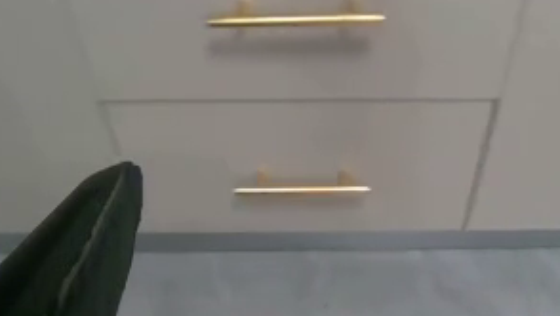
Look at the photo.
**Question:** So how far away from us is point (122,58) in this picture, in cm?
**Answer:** Around 58.2 cm.

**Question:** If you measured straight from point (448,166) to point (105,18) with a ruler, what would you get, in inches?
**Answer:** The distance is about 14.7 in.

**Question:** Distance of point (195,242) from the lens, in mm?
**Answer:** Roughly 845 mm.

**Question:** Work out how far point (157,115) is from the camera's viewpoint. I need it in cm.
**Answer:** It's roughly 62.9 cm from the lens.

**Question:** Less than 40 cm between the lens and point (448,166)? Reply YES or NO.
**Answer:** NO.

